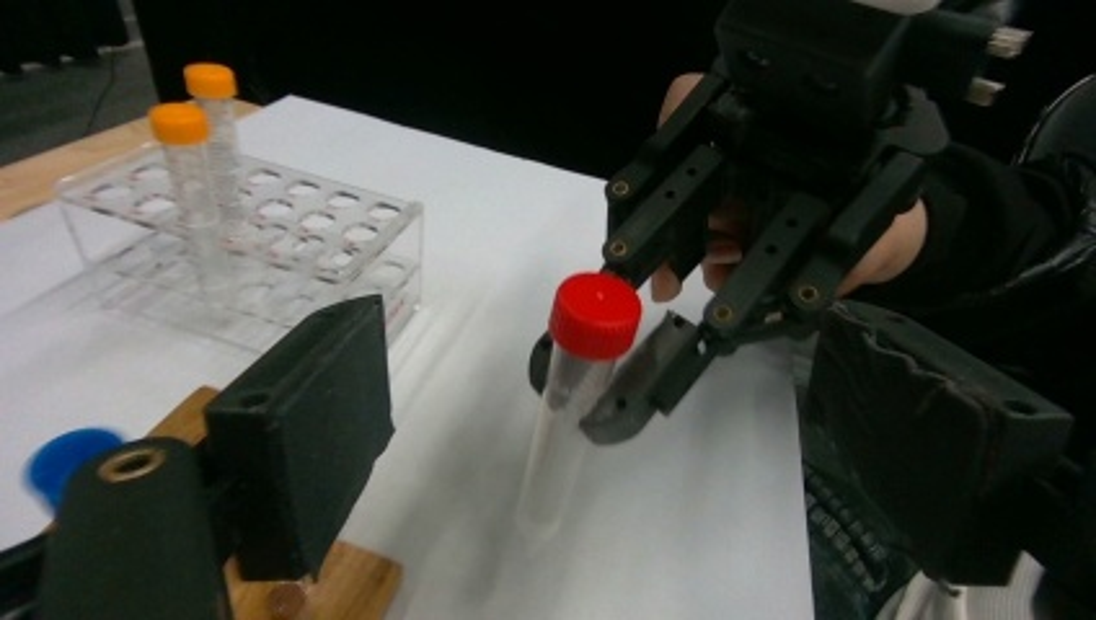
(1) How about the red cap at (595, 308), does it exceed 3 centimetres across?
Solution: no
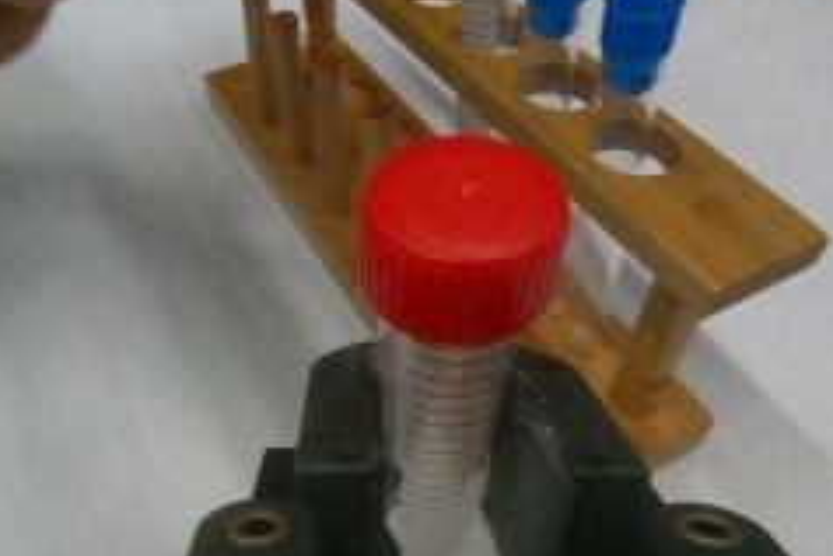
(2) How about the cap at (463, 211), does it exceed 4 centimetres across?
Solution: no
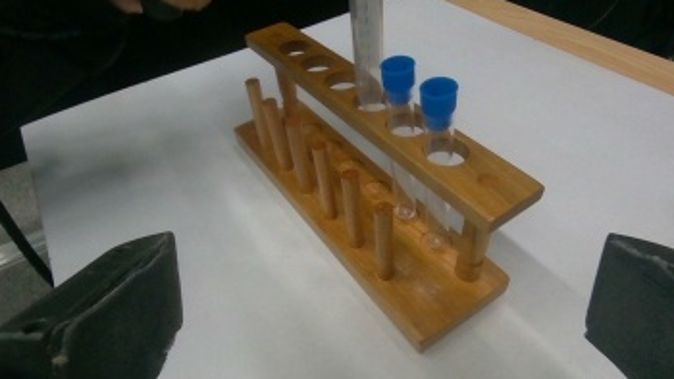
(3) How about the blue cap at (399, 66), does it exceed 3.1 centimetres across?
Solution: no
